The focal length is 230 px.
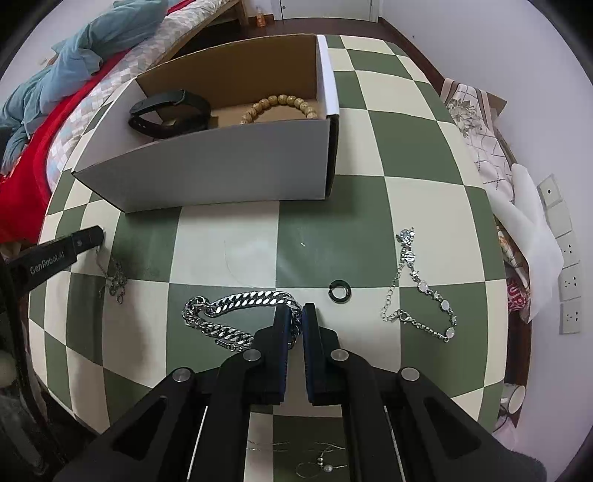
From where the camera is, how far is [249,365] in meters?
0.07

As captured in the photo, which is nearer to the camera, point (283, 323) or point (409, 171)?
point (283, 323)

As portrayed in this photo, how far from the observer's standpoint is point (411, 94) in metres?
0.19

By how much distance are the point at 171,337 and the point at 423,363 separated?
0.17m

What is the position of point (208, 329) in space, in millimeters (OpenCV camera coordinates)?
(-55, 49, 133)

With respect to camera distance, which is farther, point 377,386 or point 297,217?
point 297,217

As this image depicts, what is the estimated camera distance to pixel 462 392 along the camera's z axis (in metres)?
0.10

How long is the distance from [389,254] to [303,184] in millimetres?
70

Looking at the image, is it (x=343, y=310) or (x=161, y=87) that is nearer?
(x=343, y=310)

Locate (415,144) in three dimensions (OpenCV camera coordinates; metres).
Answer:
(0.105, -0.093, 0.164)

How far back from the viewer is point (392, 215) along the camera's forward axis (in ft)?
0.48

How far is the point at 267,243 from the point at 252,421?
4.64 inches

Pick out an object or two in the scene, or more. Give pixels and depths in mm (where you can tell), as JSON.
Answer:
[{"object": "box", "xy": [222, 167], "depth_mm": 117}, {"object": "chunky silver chain", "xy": [237, 310]}]

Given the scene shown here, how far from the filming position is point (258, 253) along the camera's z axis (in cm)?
14.5

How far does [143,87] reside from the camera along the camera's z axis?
14.4cm

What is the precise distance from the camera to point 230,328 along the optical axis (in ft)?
0.43

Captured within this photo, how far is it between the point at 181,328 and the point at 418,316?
0.16m

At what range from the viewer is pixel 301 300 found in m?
0.14
